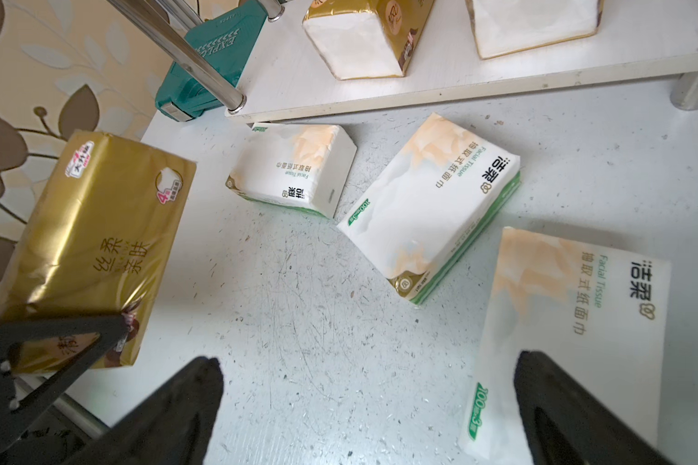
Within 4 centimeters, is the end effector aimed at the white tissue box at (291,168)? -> No
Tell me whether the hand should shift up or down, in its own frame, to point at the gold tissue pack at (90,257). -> Down
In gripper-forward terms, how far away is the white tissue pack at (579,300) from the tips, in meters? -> 0.078 meters
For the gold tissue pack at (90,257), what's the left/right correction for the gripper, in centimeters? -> 18.9 centimeters left
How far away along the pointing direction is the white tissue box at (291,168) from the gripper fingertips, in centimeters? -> 24.8 centimeters
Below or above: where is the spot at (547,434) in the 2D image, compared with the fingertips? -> Below
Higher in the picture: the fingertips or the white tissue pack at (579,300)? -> The white tissue pack at (579,300)
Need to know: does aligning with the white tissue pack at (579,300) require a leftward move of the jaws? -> No
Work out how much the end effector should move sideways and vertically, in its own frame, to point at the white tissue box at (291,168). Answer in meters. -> 0.077 meters left, then 0.032 meters down
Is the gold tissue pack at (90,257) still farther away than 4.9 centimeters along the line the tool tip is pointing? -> Yes
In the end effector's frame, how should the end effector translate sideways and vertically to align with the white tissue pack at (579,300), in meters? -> 0.129 meters right, then 0.044 meters down
